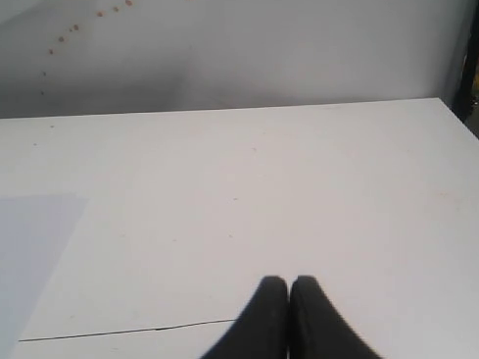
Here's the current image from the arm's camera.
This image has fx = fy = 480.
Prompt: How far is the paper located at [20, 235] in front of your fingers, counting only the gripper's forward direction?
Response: About 30.5 centimetres

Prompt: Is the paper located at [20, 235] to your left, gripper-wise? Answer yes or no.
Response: Yes

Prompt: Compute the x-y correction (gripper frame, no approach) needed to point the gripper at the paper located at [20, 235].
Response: 23.5 centimetres to the left, 11.0 centimetres down

